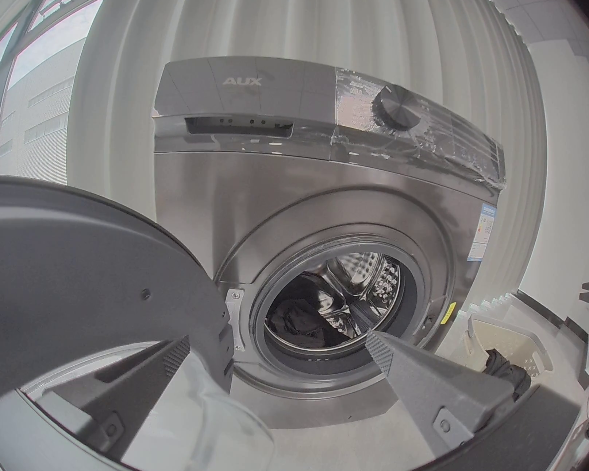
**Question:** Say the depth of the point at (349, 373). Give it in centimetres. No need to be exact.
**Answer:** It's 35cm away.

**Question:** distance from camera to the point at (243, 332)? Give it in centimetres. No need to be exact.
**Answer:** Looks like 28cm.

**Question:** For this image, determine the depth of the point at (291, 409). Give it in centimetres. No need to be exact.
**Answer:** Looks like 37cm.

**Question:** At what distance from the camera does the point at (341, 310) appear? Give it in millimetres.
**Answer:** 661mm or so.

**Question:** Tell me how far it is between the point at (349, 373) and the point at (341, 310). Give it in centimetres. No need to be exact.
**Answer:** roughly 31cm

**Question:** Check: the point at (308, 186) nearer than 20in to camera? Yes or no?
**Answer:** Yes

